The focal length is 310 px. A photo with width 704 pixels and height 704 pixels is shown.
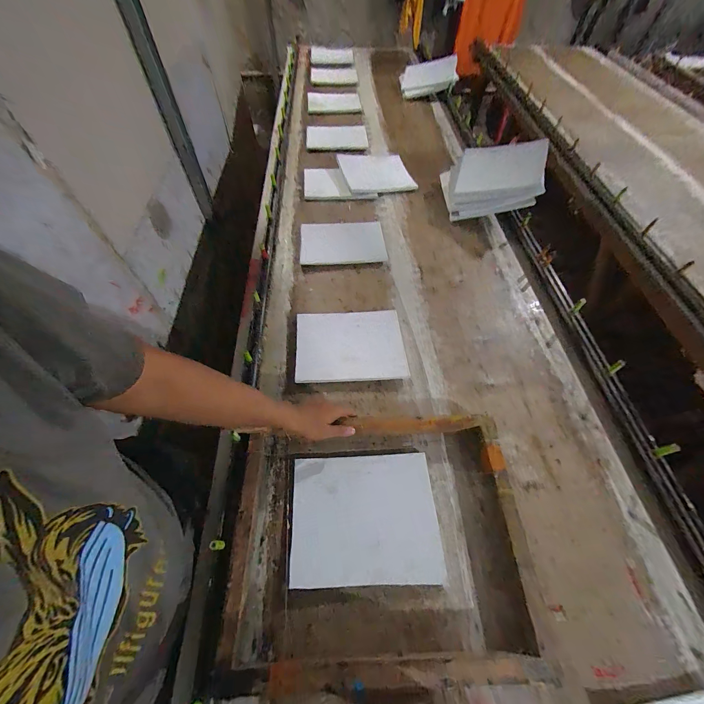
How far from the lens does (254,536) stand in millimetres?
571

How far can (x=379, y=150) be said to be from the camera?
1.191 metres

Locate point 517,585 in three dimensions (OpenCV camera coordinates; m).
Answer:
(0.288, 0.406, 0.544)

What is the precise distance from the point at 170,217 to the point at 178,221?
0.168 ft

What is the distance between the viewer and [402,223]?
1.044 m

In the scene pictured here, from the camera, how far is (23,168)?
1.694 feet

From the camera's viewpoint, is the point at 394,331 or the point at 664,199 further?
the point at 664,199

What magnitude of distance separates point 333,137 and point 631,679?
1615 millimetres

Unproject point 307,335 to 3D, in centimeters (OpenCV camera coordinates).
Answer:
(-11.6, -4.3, 80.5)

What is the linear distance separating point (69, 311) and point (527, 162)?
112.0 centimetres

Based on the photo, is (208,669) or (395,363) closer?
(208,669)

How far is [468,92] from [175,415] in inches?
107.65

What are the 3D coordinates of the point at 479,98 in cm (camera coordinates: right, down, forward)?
(90.8, -181.3, 218.0)

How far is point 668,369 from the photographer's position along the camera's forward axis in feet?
3.922

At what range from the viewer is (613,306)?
1.254 meters

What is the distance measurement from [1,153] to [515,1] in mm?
2713

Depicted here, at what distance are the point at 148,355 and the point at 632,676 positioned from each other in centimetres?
85.4

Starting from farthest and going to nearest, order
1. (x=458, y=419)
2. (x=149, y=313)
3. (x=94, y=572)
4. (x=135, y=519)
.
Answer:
(x=149, y=313)
(x=458, y=419)
(x=135, y=519)
(x=94, y=572)

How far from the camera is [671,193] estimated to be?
1144 millimetres

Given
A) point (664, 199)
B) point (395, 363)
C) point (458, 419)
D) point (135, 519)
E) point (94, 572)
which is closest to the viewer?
point (94, 572)

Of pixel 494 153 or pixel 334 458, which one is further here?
pixel 494 153

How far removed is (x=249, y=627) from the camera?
0.490 meters

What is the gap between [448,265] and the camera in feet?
3.248
